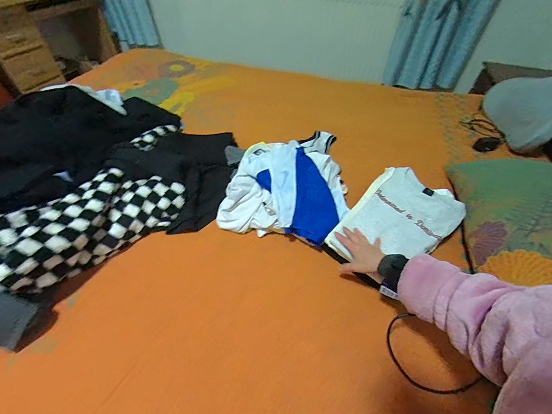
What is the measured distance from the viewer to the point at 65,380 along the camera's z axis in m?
0.481

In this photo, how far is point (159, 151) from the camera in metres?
0.770

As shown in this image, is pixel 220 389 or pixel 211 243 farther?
pixel 211 243

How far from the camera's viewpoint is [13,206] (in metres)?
0.624

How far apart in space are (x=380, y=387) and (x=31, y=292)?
2.331 ft

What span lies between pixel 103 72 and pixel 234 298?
1400 millimetres

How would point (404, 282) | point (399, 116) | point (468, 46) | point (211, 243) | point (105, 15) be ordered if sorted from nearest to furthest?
point (404, 282) < point (211, 243) < point (399, 116) < point (468, 46) < point (105, 15)

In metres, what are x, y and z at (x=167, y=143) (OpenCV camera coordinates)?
(-0.343, -0.200, 0.807)

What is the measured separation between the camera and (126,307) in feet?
1.913

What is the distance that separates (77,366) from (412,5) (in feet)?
5.787

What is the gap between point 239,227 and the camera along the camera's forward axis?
71.0 cm

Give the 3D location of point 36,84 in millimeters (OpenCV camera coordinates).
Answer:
(-1622, -834, 1729)

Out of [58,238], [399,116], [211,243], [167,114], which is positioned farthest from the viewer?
[399,116]

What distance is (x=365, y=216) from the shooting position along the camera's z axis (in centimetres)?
68.1

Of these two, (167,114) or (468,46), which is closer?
(167,114)

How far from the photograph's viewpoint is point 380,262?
526 mm

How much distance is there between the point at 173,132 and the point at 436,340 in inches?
36.61

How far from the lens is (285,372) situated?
0.510 meters

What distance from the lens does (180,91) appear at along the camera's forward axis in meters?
1.191

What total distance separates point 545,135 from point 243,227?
1.472 metres

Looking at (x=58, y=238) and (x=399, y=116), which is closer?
(x=58, y=238)

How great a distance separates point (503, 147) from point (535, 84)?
0.355 meters

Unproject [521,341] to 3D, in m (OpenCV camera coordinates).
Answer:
(0.247, 0.135, 0.256)
